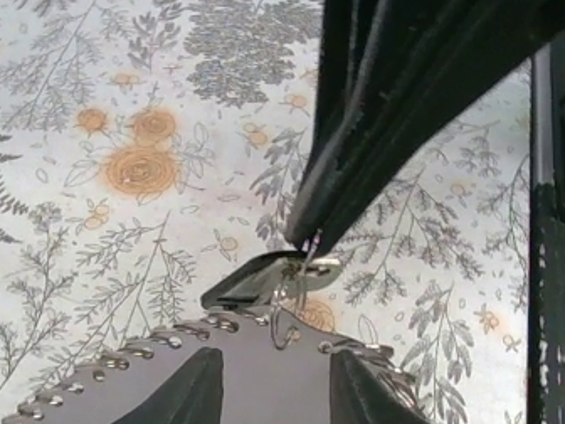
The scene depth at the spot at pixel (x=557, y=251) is 38 cm.
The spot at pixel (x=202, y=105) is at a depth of 44 cm.
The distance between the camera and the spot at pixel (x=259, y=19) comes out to 51 cm.
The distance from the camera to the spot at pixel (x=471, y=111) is 46 cm.
